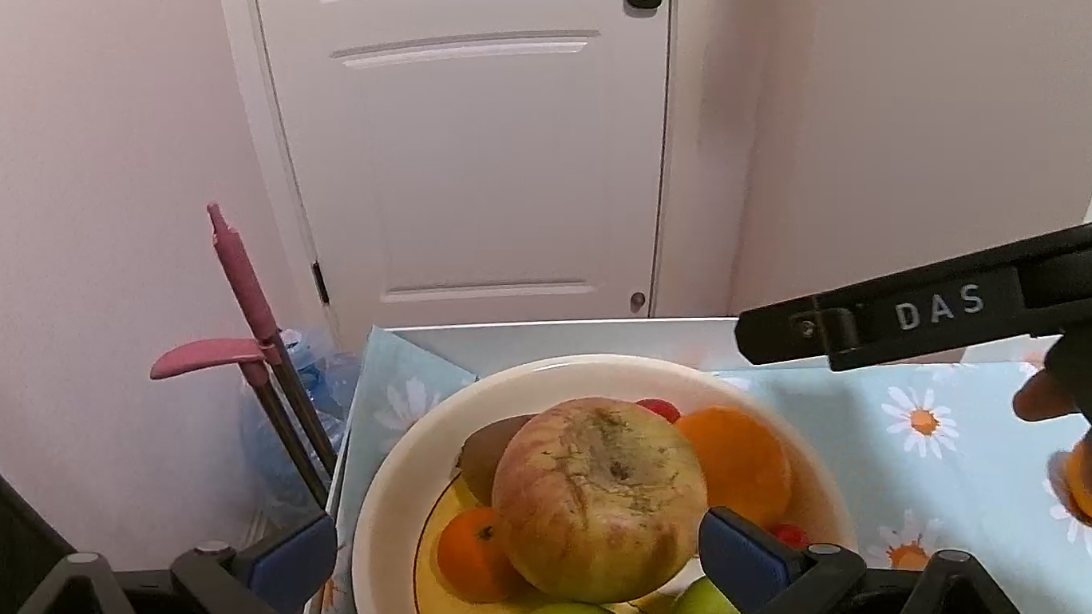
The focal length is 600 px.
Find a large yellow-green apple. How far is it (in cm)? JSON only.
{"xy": [598, 485], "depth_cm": 17.3}
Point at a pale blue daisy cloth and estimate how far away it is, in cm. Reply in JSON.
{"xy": [926, 449], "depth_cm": 27.8}
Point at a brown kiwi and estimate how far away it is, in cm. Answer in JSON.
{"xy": [483, 449], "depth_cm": 25.2}
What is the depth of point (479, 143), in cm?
109.3
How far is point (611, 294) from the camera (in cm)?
135.6
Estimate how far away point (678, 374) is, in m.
0.283
